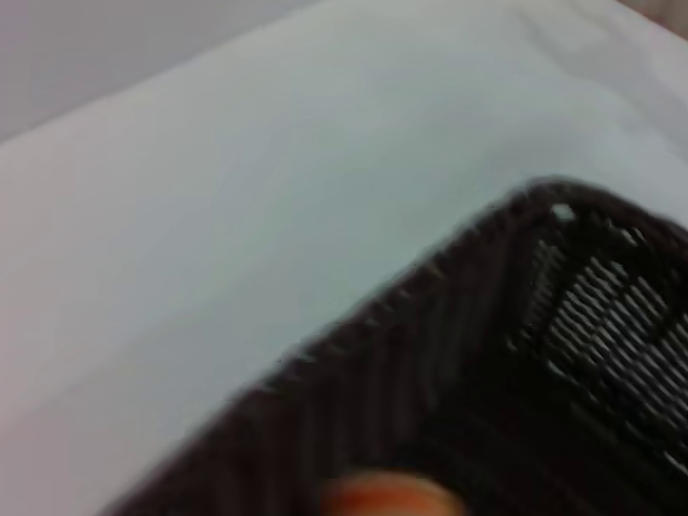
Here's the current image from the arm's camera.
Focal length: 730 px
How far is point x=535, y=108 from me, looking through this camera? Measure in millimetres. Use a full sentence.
The distance from the camera to point x=535, y=108 is 541 millimetres.
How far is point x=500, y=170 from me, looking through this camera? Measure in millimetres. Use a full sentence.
The distance from the camera to point x=500, y=170 is 489 millimetres.
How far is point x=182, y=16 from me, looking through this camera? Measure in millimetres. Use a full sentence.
The distance from the camera to point x=182, y=16 is 489 millimetres.
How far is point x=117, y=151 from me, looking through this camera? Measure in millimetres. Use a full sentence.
The distance from the camera to point x=117, y=151 is 442 millimetres.
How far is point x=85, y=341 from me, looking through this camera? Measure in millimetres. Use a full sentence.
The distance from the camera to point x=85, y=341 is 359 millimetres.
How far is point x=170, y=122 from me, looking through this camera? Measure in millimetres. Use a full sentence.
The distance from the camera to point x=170, y=122 is 466 millimetres.
